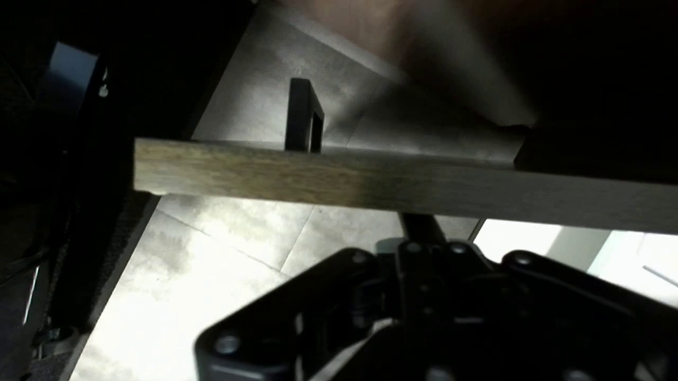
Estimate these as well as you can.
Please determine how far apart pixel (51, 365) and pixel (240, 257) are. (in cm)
Just about 48.1 cm.

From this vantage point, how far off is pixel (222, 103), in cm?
81.1 cm or so.

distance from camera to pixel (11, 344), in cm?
Around 70.3 cm.

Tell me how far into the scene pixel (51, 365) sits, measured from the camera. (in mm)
858 mm.

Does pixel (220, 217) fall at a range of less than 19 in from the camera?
No.

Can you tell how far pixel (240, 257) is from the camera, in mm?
Its depth is about 847 mm.

